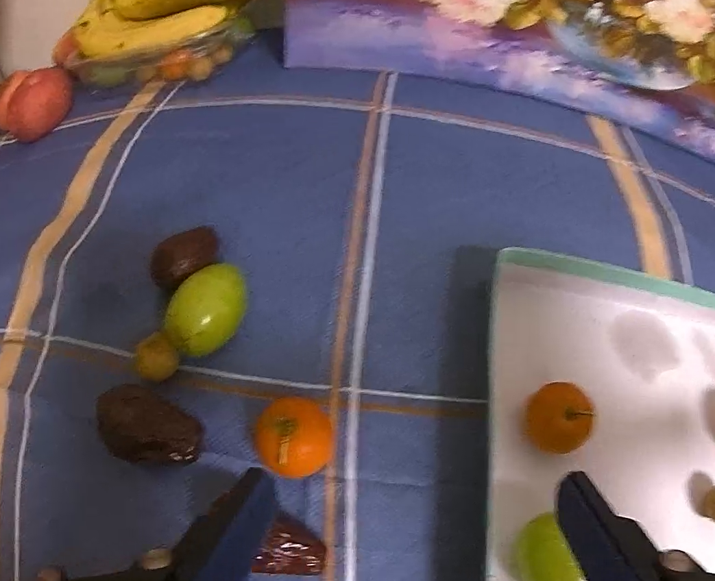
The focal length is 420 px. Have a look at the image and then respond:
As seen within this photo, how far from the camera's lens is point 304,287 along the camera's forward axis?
9.03 inches

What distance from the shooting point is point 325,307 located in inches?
8.78

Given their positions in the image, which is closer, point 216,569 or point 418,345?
point 216,569

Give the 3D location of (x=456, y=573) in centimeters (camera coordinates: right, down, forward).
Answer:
(4.3, 12.8, 15.6)

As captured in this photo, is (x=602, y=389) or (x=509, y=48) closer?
(x=602, y=389)

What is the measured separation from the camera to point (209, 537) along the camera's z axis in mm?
71

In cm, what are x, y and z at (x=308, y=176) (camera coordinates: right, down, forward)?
(-3.3, -7.6, 27.0)

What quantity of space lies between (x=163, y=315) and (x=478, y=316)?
0.575 ft

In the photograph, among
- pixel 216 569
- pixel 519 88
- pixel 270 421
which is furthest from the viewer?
pixel 519 88

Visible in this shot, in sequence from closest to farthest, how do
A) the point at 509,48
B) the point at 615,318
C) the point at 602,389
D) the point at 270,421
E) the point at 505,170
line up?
the point at 270,421 < the point at 602,389 < the point at 615,318 < the point at 505,170 < the point at 509,48

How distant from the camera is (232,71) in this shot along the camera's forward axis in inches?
13.78

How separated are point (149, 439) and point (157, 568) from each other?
11.7 cm

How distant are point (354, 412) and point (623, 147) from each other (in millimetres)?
337

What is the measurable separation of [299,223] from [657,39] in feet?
1.191

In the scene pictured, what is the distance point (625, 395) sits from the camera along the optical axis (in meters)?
0.199

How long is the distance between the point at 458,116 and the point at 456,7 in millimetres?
105

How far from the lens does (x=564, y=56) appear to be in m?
0.307

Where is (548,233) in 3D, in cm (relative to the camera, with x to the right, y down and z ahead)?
(12.2, -4.0, 25.1)

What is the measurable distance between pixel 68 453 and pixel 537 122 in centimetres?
41.1

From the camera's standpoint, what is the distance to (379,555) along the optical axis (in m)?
0.161

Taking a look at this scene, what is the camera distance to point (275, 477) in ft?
0.586

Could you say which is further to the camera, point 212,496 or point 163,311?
point 163,311

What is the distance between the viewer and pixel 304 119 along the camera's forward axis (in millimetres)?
303
